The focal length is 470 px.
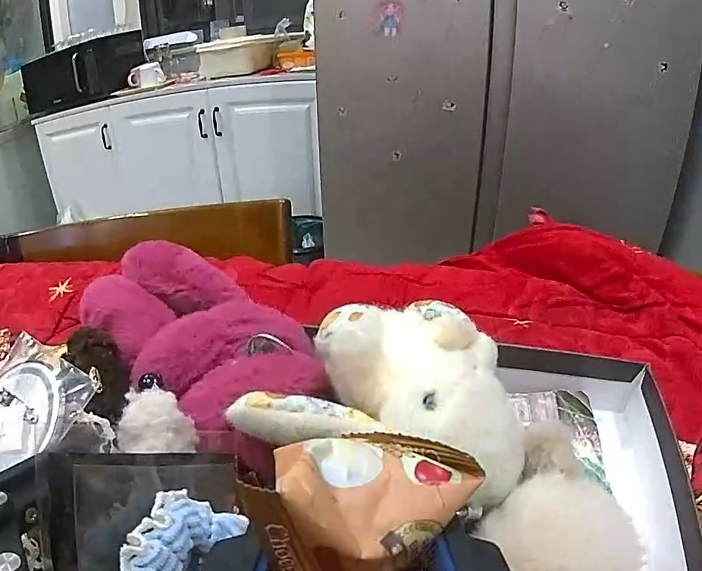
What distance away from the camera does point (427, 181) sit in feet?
3.627

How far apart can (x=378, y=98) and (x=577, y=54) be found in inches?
18.21

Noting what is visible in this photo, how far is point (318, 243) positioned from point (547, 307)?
1.165 m

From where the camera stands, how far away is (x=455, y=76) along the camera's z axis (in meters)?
0.954

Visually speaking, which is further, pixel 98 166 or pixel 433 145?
pixel 98 166

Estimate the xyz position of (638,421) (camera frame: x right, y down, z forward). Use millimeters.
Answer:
(159, 68, 212)

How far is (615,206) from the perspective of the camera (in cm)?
101.0

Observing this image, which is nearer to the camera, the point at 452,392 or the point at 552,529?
the point at 552,529

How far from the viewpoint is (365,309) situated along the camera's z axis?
0.636ft

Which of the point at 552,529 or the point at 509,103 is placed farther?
the point at 509,103

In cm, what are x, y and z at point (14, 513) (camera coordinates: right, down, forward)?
(-9.0, 5.4, 8.8)

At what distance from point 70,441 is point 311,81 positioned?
1466 millimetres

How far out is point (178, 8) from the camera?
5.720 feet

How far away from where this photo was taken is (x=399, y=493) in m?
0.090

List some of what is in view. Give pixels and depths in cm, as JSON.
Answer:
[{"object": "snack packet", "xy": [355, 512], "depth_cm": 8.4}]

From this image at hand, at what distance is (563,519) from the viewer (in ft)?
0.343

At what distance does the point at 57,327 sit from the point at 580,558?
1.278ft

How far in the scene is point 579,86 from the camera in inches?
35.06
